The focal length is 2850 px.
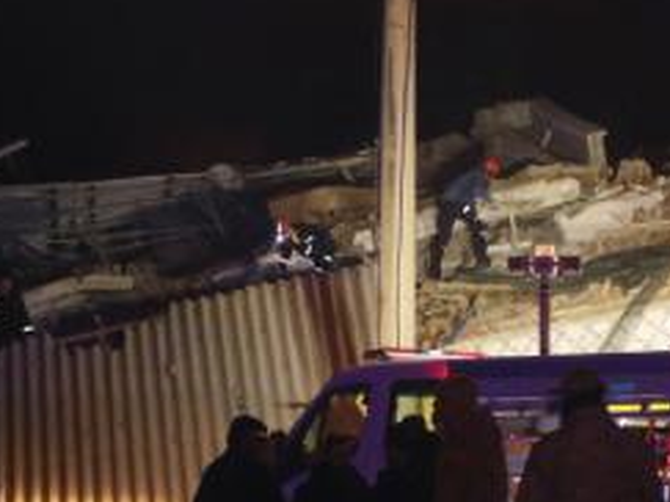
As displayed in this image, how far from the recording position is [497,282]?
33.6m

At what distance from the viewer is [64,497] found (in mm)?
31012

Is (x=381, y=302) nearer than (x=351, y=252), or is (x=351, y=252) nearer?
(x=381, y=302)

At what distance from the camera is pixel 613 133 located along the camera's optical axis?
50392 mm

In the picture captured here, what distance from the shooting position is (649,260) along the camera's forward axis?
110 feet

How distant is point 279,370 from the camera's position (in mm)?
32402

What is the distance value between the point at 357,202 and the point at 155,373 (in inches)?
209

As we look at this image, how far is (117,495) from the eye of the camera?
31284mm

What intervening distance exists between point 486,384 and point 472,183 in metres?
12.3

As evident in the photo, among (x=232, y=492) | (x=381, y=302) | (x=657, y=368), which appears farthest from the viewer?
(x=381, y=302)

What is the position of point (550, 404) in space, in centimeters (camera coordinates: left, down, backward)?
(-170, 121, -2245)

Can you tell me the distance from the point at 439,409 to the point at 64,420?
1690 cm

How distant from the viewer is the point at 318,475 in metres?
17.2

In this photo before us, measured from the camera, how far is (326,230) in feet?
113

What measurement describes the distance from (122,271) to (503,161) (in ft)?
17.3

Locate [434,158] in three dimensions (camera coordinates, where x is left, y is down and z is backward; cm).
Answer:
(-129, -120, -3700)

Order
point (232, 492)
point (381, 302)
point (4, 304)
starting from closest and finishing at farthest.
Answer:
point (232, 492)
point (381, 302)
point (4, 304)

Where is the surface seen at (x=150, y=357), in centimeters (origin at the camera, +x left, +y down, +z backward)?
(205, 118, -3182)

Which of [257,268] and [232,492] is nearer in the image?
[232,492]

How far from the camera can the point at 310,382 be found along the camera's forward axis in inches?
1273

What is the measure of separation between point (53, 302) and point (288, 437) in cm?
1086

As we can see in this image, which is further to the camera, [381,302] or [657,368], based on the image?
[381,302]

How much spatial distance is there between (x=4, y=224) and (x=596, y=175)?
752 centimetres
